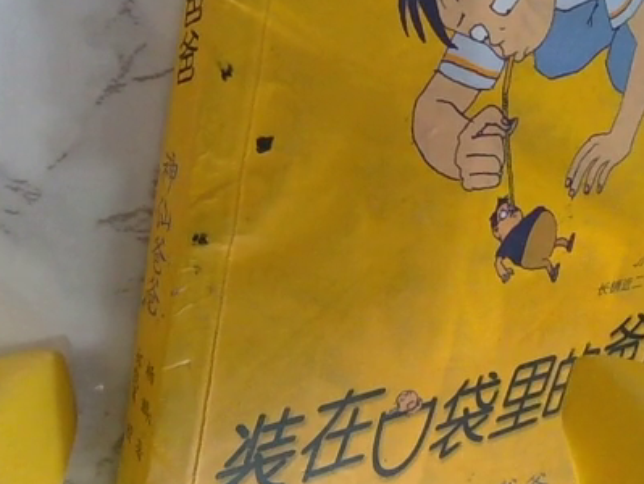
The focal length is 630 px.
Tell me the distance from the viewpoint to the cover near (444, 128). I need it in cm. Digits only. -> 10.2
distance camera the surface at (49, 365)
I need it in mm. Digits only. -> 88
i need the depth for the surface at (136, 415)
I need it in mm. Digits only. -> 96
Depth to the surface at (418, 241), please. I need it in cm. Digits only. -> 10.5
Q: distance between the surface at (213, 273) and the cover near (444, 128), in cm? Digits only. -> 4.4
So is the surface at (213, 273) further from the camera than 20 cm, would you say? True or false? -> false
